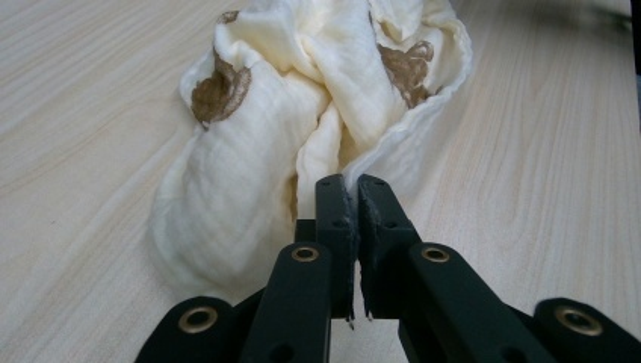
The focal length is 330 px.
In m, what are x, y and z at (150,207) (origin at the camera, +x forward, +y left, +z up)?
(0.136, 0.071, -0.011)

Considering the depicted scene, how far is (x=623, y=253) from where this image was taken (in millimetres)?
157

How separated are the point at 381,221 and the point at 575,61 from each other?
0.245m

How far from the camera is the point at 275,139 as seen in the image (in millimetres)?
103

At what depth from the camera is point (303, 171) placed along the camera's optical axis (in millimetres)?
109

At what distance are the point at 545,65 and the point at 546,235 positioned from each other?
13.3cm

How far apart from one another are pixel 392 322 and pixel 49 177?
153mm

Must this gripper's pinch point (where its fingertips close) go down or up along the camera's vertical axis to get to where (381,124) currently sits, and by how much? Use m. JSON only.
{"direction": "up", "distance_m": 0.030}

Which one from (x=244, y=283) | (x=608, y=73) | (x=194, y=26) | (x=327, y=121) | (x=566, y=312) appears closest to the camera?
(x=566, y=312)

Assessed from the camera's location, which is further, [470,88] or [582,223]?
[470,88]

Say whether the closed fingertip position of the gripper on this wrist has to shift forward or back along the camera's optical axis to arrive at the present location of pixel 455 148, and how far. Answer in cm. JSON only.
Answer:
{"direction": "forward", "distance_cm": 6.1}

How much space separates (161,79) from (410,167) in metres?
0.135

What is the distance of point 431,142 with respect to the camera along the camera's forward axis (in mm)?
174

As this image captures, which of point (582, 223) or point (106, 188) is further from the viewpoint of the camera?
point (582, 223)

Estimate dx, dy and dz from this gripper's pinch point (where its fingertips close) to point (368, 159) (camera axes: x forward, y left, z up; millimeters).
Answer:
(-2, -7, 15)

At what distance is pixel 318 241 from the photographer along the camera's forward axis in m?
0.077

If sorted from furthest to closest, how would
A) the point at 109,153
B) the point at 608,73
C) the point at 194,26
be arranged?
the point at 608,73, the point at 194,26, the point at 109,153

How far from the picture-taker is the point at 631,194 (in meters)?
0.176

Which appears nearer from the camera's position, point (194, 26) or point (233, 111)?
point (233, 111)

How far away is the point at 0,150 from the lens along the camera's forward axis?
140 mm

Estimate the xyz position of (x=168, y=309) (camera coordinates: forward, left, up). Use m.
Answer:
(0.111, 0.052, -0.043)

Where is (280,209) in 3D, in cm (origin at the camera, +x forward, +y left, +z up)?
(10.3, 1.3, -0.9)

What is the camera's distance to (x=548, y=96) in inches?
8.18

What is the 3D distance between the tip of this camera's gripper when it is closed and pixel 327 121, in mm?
34

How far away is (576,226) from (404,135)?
10.7cm

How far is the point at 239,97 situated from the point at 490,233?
126mm

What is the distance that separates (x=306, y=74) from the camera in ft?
0.436
